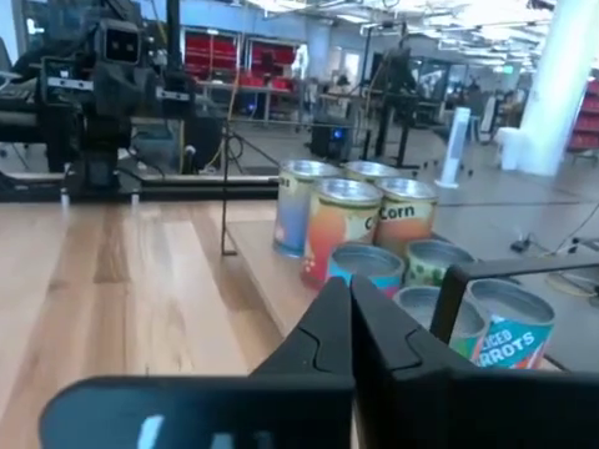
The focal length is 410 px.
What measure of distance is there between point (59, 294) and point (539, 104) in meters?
4.743

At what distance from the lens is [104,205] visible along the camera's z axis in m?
0.702

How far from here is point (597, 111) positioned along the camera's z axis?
4258mm

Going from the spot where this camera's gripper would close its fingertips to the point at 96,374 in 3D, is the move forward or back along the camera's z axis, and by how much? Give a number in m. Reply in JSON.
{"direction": "forward", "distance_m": 0.224}

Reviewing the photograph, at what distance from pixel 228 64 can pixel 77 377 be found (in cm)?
415.4

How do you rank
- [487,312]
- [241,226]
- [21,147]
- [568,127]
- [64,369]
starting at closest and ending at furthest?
1. [487,312]
2. [64,369]
3. [241,226]
4. [21,147]
5. [568,127]

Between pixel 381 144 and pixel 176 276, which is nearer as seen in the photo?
pixel 176 276

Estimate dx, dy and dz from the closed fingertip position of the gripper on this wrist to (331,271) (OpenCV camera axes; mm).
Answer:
(16, 20, 236)

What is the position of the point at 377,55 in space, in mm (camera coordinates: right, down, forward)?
(833, -1804, 4331)

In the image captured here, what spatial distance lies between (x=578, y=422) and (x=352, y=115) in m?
4.535

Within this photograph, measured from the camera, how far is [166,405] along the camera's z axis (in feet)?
0.115

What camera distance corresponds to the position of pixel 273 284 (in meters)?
0.417

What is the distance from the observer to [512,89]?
4496 millimetres

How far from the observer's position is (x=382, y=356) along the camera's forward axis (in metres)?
0.067

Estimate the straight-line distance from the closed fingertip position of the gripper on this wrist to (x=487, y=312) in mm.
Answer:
212

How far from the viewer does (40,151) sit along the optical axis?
1.159 meters

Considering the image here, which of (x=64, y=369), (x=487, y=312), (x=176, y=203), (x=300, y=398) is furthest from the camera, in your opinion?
(x=176, y=203)

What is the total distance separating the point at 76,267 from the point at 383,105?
419.3cm

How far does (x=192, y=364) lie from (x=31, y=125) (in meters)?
1.072

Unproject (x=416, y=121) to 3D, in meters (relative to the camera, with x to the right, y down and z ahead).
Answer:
(1.307, -1.153, 4.544)

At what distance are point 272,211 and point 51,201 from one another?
383 millimetres

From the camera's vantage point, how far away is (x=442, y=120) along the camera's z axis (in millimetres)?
4587

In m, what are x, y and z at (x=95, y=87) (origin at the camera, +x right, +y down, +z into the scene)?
(-0.258, -0.173, 0.512)

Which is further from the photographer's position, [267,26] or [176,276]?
[267,26]

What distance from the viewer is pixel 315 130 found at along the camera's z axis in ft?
14.254

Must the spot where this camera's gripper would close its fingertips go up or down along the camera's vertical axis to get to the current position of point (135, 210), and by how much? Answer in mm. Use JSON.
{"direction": "up", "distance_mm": 44}

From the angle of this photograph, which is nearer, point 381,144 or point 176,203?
point 176,203
